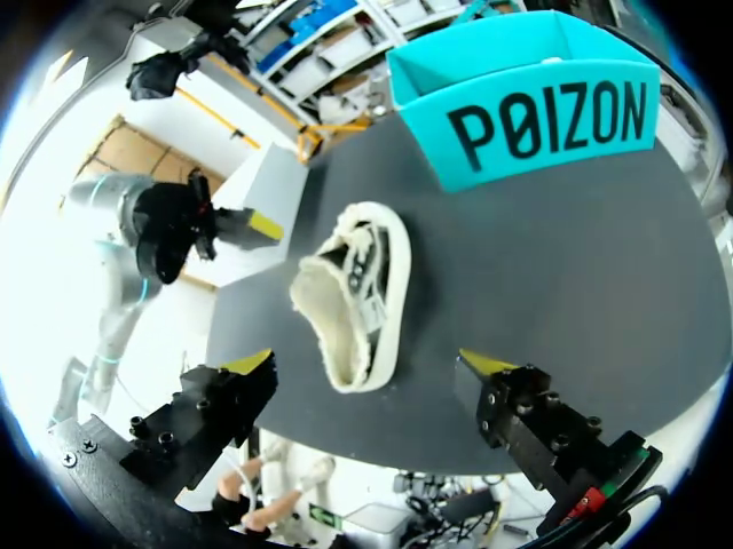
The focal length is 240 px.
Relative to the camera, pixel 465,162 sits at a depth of 27 cm.
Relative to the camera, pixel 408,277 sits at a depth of 32 cm.
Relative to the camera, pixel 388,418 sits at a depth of 26 cm.
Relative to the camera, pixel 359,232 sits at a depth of 30 cm.
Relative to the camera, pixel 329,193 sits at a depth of 51 cm.
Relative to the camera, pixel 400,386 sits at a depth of 27 cm.
